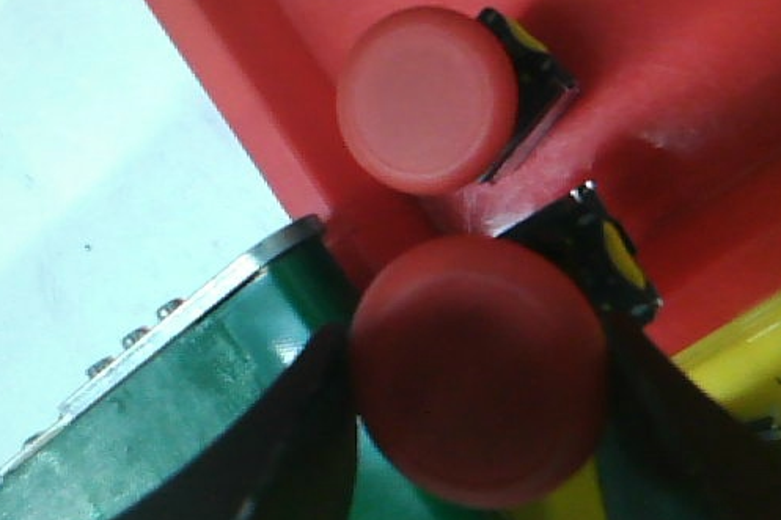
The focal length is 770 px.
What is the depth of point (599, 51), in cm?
22.1
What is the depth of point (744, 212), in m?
0.196
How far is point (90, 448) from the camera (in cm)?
19.5
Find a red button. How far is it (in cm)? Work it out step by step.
Pixel: (428, 85)
Edges: (426, 8), (426, 194)
Size in pixels = 194 - 8 = 186 px
Real size ~ 3.8 cm
Depth = focal length * real size / size in pixels = 770 * 3.8 / 186 = 15.7 cm
